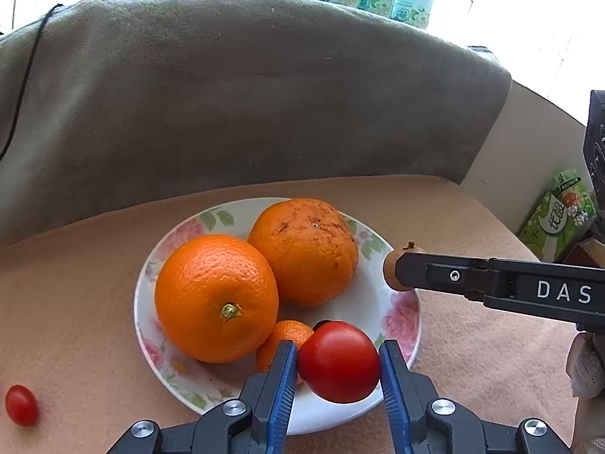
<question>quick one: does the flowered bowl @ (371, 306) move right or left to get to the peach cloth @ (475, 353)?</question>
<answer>Right.</answer>
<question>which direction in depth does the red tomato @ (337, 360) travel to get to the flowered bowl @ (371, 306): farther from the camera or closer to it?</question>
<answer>Farther.</answer>
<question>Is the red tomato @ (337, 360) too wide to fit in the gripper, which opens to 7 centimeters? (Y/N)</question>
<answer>N.</answer>
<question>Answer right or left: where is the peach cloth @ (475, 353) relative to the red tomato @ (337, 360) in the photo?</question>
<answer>Right.</answer>
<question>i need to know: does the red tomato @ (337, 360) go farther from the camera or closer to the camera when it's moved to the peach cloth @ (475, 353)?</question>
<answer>Farther.</answer>
